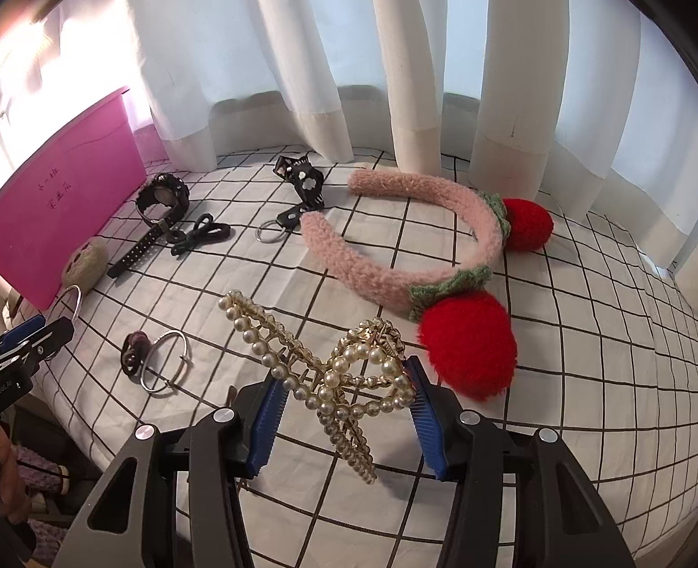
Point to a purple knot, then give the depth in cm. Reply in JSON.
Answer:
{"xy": [134, 348], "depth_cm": 16.2}

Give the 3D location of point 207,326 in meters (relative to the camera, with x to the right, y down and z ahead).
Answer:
(-0.106, 0.031, 0.187)

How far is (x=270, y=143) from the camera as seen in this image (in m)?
0.365

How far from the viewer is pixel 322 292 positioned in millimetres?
199

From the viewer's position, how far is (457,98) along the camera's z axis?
10.14 inches

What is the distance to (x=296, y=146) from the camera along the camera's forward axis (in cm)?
35.8

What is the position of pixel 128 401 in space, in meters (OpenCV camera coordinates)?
(-0.171, 0.088, 0.149)

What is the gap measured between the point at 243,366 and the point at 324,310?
0.067 metres

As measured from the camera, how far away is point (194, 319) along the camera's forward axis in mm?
191

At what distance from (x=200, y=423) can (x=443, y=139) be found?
37.2 cm

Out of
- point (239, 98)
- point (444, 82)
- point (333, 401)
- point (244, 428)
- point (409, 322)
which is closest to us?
point (244, 428)

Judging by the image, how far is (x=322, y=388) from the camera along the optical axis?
0.311ft

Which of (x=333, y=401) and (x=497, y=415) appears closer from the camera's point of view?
(x=333, y=401)

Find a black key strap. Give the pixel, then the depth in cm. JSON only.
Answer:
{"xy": [300, 191], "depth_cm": 25.1}

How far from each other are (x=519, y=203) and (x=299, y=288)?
201mm

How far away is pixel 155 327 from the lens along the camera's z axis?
0.189 meters

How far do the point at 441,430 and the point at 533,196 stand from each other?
0.922 ft

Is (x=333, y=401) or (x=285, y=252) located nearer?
(x=333, y=401)

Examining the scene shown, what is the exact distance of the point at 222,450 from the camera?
6.1 centimetres

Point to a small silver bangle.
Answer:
[165, 362]
